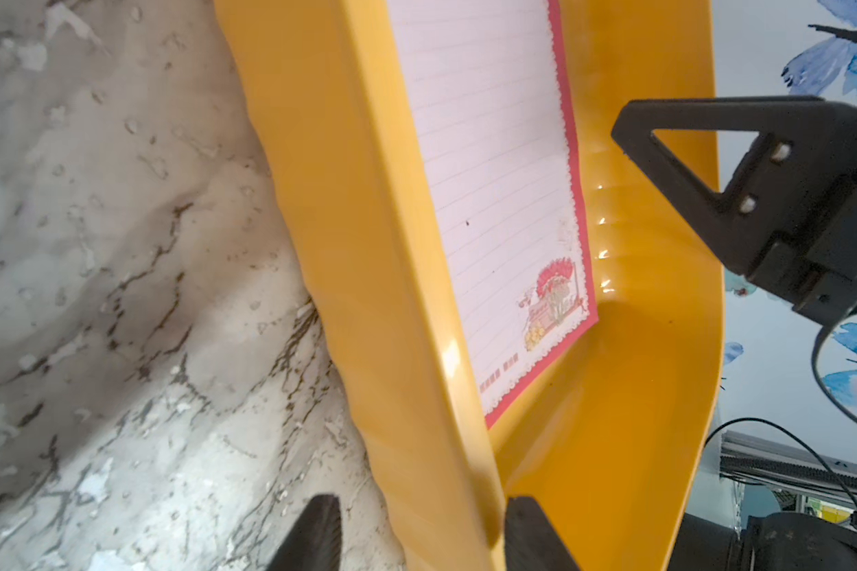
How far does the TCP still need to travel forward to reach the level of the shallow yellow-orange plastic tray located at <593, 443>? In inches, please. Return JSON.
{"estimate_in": 4.6}

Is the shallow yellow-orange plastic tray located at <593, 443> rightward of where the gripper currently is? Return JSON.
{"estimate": true}

